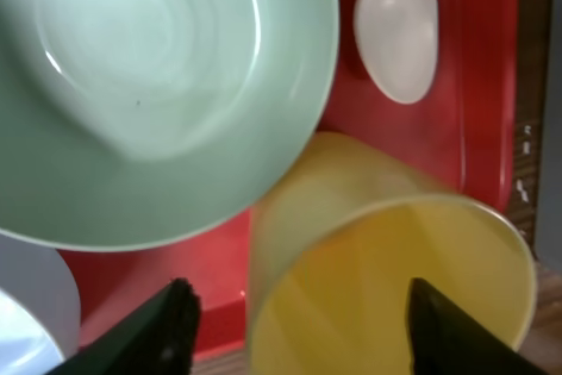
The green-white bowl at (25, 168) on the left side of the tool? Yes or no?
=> Yes.
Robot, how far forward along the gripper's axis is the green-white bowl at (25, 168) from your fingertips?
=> 31 millimetres.
